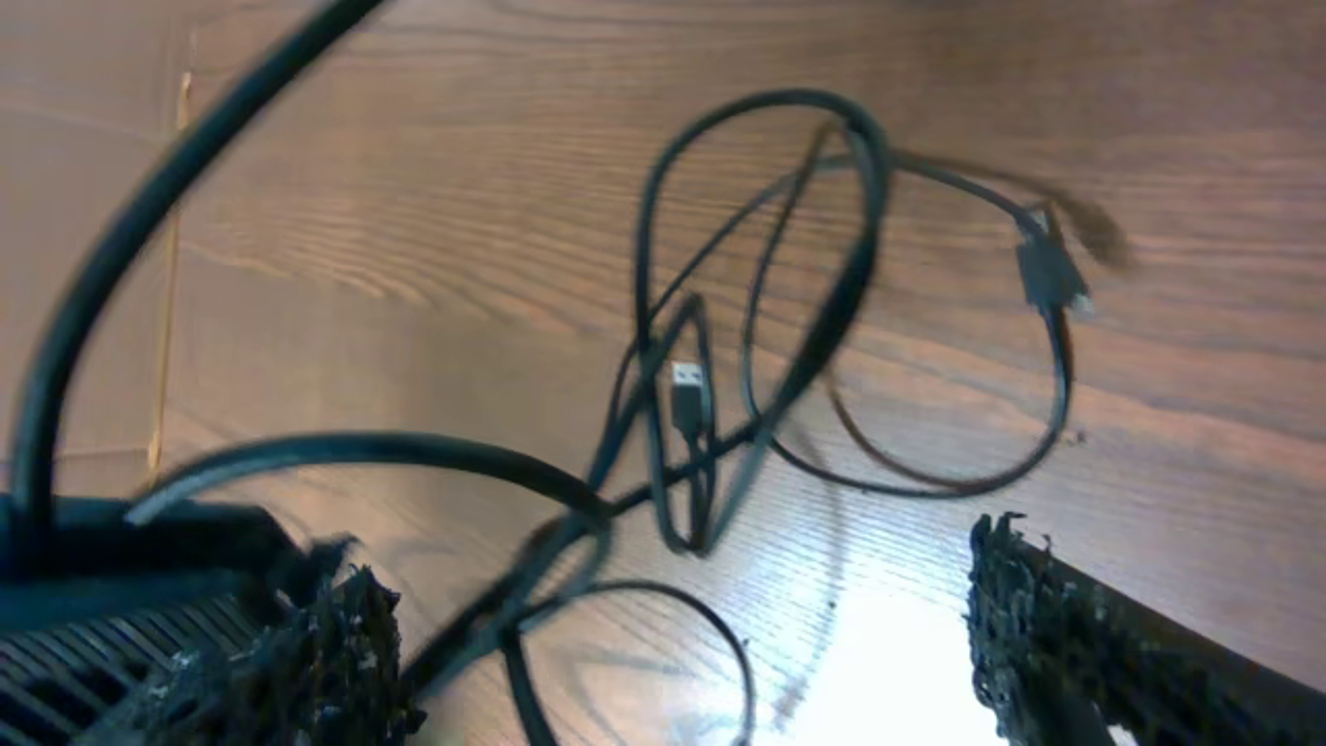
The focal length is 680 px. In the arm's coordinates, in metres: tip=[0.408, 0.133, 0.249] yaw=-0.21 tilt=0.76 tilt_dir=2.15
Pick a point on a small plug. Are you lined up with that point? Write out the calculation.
Small plug: at (1051, 278)
Going straight down, the gripper lands at: (974, 484)
Gap right in the image ≈ 0.034 m
Gap up in the image ≈ 0.090 m
Image right, in the arm's axes = (cos(yaw), sin(yaw)) = (cos(-0.21), sin(-0.21)) = (0.978, -0.208)
Image up, in the arm's axes = (-sin(yaw), cos(yaw)) = (0.208, 0.978)
Move = gap right × image right + gap up × image up = 0.034 × (0.978, -0.208) + 0.090 × (0.208, 0.978) = (0.052, 0.081) m
Target = tip + move = (0.408, 0.133) + (0.052, 0.081) = (0.460, 0.214) m
Distance to move = √(0.052² + 0.081²) = 0.096 m
Lined up (within 0.02 m)? 0.096 ≥ 0.02, so no
